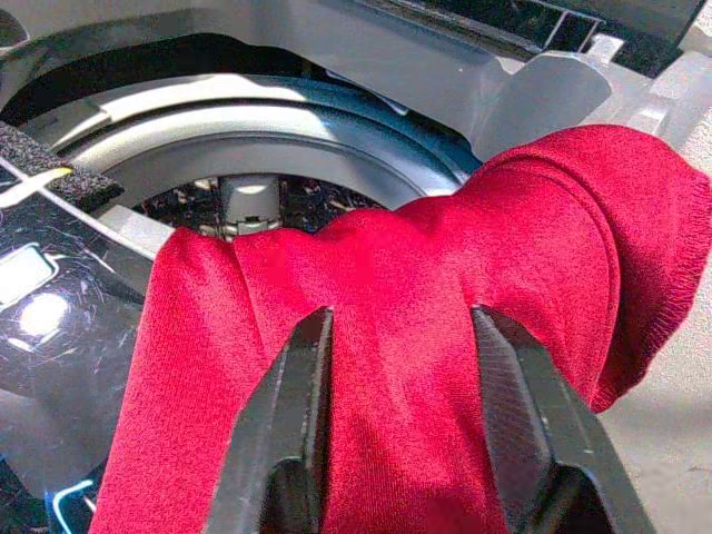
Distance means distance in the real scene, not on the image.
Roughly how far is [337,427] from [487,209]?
8.0 centimetres

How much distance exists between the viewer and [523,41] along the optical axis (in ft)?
0.95

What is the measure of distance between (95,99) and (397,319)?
41.7 cm

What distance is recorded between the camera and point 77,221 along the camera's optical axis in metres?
0.14

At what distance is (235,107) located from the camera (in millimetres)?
494

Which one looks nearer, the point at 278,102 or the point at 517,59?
the point at 517,59

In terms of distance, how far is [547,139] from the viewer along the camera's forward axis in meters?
0.16

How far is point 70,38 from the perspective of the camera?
1.209ft

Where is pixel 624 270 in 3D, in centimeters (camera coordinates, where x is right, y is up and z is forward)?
(8.3, -0.3, 13.9)

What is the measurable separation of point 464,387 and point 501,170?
0.09 m

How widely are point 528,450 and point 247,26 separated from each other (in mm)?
481

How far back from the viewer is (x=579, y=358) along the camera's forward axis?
132mm

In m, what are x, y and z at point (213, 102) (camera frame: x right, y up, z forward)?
(-0.154, 0.171, 0.487)

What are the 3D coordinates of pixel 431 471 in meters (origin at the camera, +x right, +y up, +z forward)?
(0.017, -0.047, 0.100)

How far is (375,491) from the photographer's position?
0.318 feet

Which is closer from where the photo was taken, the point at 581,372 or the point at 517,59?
the point at 581,372

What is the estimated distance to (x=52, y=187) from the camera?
14.6cm

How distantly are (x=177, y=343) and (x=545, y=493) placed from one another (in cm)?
8.3

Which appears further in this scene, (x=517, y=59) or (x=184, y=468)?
(x=517, y=59)

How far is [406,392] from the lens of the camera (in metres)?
0.10

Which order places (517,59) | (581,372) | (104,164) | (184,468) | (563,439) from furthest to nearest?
(104,164)
(517,59)
(581,372)
(184,468)
(563,439)

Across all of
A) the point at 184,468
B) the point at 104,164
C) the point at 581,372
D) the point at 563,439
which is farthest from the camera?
the point at 104,164

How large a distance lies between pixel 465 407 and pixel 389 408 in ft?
0.06
